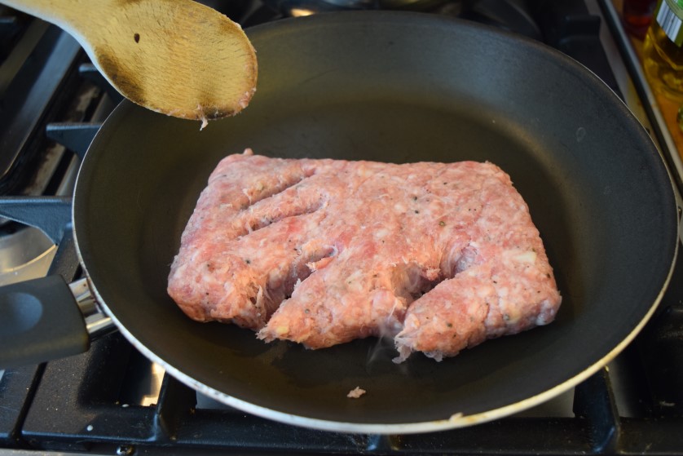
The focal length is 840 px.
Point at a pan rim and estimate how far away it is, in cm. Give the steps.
Location: (388, 430)
Edge pixels: (152, 360), (632, 340)
Size in the image = √((632 - 152)² + (360 - 340)²) = 480 px
Physical size ≈ 18.3 cm
Depth = focal length × physical size / size in the image = 840 × 18.3 / 480 = 32.0 cm
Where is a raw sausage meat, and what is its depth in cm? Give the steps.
Location: (363, 254)
Edge pixels: (181, 244), (549, 267)
Size in the image = √((549 - 181)² + (267 - 244)²) = 369 px
Physical size ≈ 16.8 cm
Depth = focal length × physical size / size in the image = 840 × 16.8 / 369 = 38.2 cm
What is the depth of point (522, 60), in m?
0.459
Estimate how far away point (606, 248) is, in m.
0.395
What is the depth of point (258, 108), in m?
0.477
